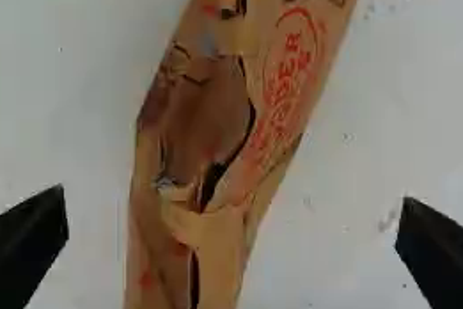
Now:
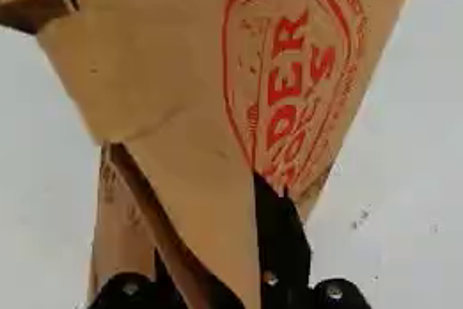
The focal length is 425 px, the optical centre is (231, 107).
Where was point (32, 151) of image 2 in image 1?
out of view
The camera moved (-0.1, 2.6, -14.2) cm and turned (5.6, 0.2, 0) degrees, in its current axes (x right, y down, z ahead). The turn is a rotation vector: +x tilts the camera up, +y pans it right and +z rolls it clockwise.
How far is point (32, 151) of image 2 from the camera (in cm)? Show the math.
In image 1: out of view, so can't triangulate
Depth by eye ≈ 72.5 cm
